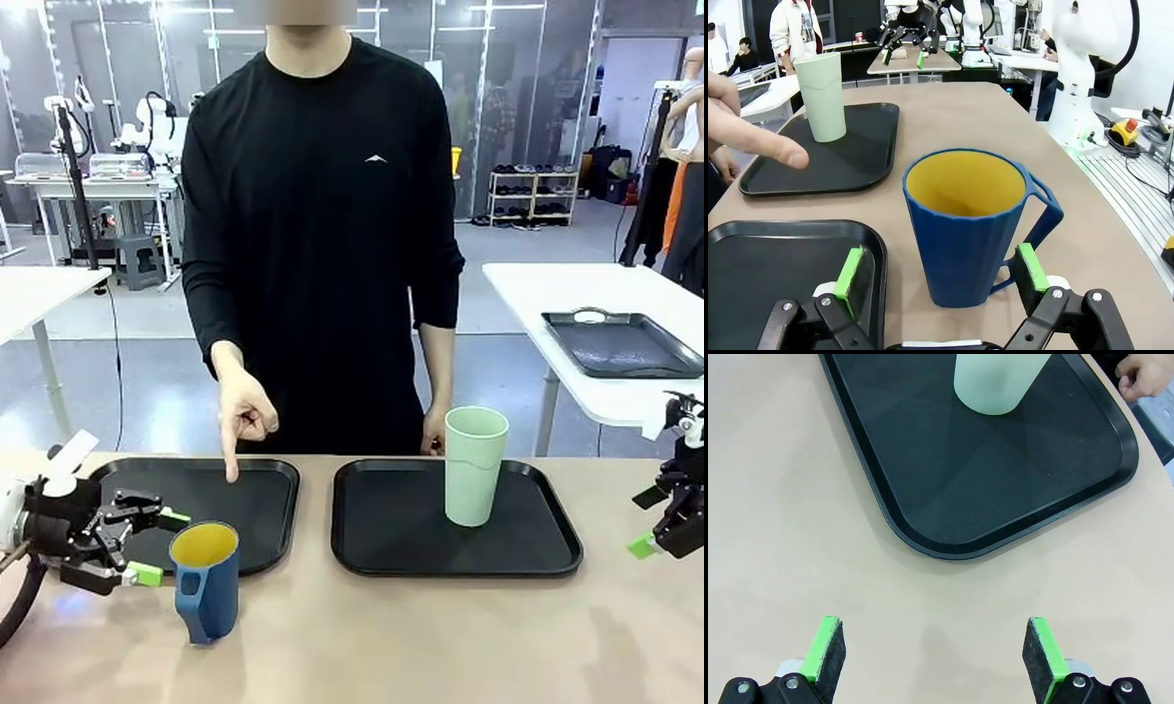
How far is the tumbler at (x=1010, y=356) from where the picture was taken, in centimetres? Digits only.

20.4

If you measured from the camera, would the surface at (x=972, y=680) or the surface at (x=737, y=377) be closer?

surface at (x=972, y=680)

Please tell me the depth of the surface at (x=1074, y=656) as seen from the camera. In centimetres, please. Digits only.

24.4

Depth estimate for the surface at (x=760, y=419), please. In centimetres, please. Digits only.

26.9

